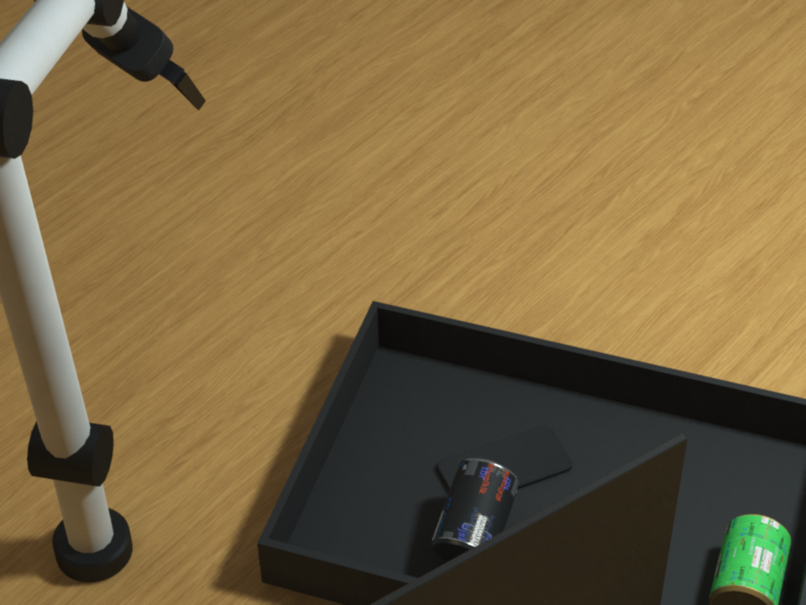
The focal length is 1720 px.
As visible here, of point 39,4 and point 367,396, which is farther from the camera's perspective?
point 367,396

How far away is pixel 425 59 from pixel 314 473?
0.85 m

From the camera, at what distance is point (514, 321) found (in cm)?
226.4

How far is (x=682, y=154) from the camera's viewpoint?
2.50 m

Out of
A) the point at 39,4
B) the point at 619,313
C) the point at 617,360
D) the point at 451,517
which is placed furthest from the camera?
the point at 619,313

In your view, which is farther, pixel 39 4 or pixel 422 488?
pixel 422 488

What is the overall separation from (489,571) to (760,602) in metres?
0.51

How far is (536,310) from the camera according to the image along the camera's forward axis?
227.8 cm

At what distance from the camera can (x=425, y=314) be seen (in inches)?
85.44

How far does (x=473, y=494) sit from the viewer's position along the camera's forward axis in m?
1.95

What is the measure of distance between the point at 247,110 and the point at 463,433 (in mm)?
709

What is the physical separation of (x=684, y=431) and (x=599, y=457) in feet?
0.38

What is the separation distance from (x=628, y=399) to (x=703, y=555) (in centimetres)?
24.3

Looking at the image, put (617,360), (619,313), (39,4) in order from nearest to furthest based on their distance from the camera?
(39,4) → (617,360) → (619,313)

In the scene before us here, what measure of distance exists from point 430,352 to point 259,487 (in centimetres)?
29.4

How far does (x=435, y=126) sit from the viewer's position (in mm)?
2547

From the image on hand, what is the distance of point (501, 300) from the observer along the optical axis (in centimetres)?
229.2

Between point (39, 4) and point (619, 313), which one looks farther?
point (619, 313)

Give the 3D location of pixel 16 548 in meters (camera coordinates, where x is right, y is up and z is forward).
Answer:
(-0.454, -0.288, 2.015)

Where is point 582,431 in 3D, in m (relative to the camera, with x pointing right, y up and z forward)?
(0.222, -0.160, 2.126)

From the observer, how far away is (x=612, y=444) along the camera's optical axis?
2110 mm

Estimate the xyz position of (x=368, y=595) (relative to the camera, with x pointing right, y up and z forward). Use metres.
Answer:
(-0.039, -0.328, 1.925)

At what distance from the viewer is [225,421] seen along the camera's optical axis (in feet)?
7.05
